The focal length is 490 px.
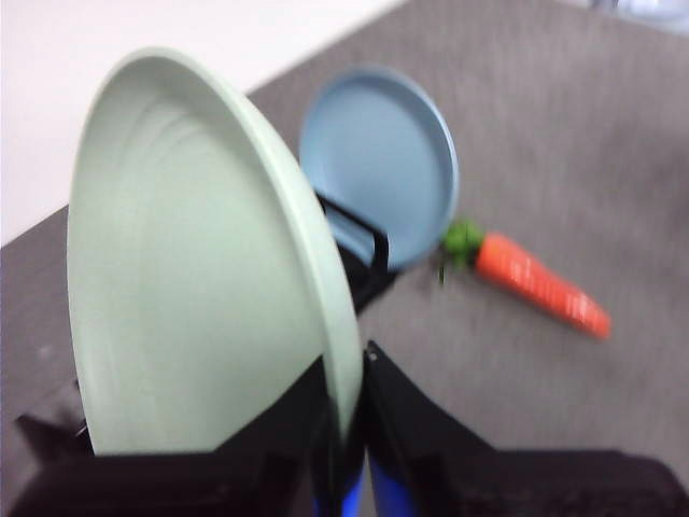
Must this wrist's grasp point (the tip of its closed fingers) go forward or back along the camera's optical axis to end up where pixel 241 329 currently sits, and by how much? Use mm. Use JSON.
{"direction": "forward", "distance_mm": 36}

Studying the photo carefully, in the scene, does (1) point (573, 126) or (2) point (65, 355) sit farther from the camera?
(1) point (573, 126)

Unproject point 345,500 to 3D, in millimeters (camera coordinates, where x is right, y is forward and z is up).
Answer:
(-2, 102, -50)

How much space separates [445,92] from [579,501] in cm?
74.7

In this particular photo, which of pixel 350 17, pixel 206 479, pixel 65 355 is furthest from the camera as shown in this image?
pixel 350 17

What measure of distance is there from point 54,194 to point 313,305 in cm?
68.1

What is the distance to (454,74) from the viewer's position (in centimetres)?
76.2

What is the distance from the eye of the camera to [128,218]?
0.22 m

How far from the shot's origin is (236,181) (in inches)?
6.47

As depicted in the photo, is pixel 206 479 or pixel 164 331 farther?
pixel 164 331

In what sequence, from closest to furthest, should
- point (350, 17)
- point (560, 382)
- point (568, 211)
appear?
point (560, 382)
point (568, 211)
point (350, 17)

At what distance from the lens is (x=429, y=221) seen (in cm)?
47.2

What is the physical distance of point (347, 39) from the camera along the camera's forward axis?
34.19 inches

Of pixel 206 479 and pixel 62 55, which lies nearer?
pixel 206 479

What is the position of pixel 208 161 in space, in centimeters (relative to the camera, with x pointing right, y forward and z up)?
(-5.1, 17.4, 3.5)

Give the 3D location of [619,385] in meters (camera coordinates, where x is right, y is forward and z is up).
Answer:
(0.238, 0.438, -0.112)

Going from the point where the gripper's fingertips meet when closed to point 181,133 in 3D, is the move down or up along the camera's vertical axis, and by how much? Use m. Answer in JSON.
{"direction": "up", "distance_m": 0.074}

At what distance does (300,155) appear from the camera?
0.55 meters

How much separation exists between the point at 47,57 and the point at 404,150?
0.43 metres

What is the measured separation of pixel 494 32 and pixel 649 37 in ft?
0.79

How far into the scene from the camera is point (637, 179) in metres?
0.58

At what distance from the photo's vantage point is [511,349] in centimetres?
47.1

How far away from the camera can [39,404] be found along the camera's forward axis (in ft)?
1.63

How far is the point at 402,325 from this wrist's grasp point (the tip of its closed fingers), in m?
0.37

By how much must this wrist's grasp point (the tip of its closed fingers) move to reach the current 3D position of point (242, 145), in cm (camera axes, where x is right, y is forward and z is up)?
(-3.5, 2.4, 6.3)

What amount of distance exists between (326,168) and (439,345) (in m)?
0.23

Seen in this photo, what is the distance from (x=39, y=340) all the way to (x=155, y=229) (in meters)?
0.45
